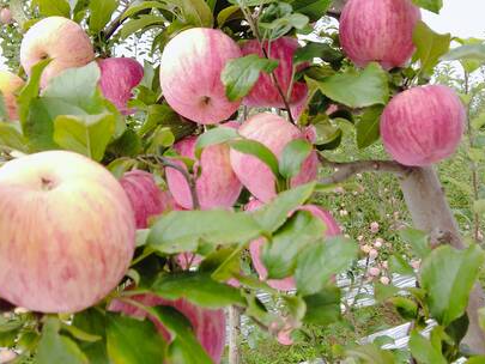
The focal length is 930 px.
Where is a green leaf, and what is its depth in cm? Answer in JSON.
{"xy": [200, 229], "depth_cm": 57.5}
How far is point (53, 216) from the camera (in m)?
0.537
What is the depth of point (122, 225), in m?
0.552
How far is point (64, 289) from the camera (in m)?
0.542
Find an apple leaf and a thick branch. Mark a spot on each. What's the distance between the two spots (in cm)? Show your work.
Apple leaf: at (356, 86), depth ≈ 77.0 cm
Thick branch: at (363, 168), depth ≈ 86.2 cm
Offset in the image plane ≈ 6.8 cm
Depth offset = 86.2 − 77.0 = 9.2 cm
Distance = √(offset in the image plane² + depth offset²) = √(6.8² + 9.2²) = 11.4 cm
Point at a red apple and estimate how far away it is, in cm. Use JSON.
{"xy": [52, 231], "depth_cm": 53.4}
